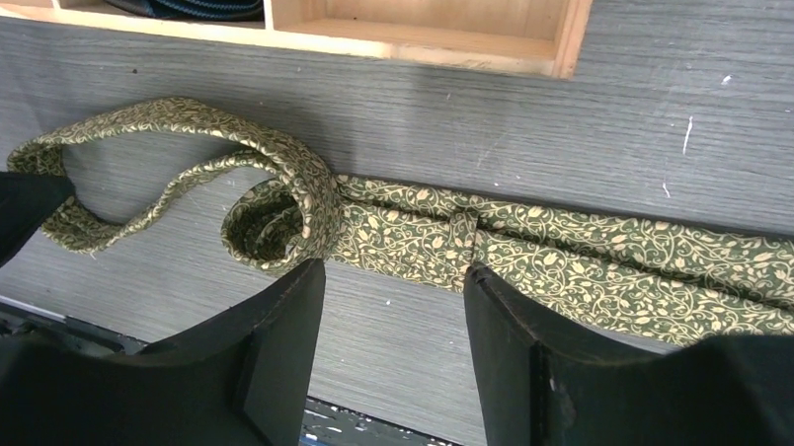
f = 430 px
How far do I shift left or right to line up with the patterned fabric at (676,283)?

0.139 m right

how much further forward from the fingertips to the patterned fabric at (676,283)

0.025 m

